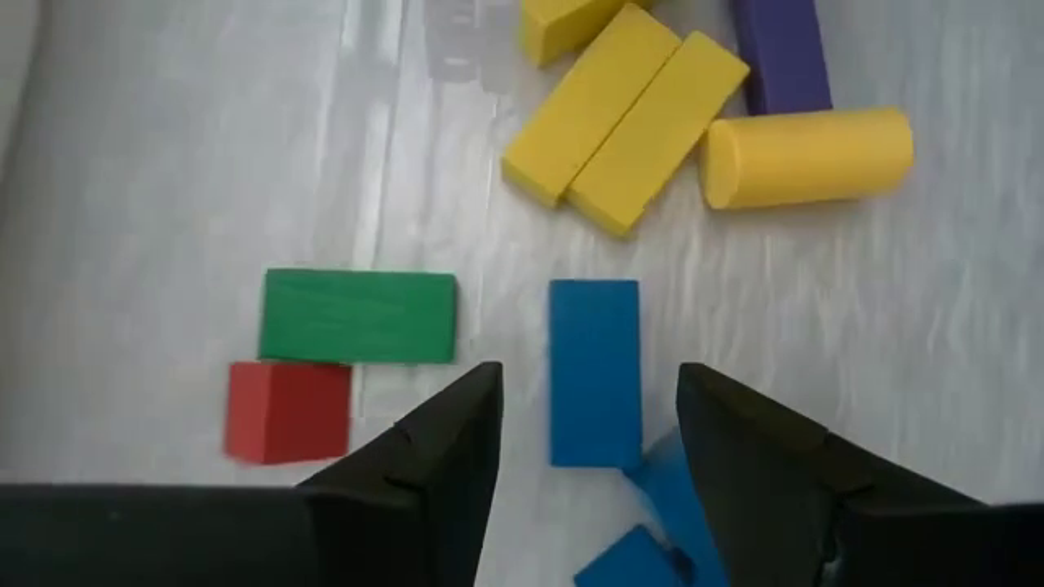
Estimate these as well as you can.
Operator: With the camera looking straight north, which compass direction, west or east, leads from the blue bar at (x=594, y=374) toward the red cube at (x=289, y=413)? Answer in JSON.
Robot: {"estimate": "west"}
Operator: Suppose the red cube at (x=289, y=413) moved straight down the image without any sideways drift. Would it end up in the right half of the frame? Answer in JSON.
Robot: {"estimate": "no"}
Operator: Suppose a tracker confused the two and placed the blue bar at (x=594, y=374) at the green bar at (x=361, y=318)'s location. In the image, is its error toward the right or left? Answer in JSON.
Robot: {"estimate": "left"}
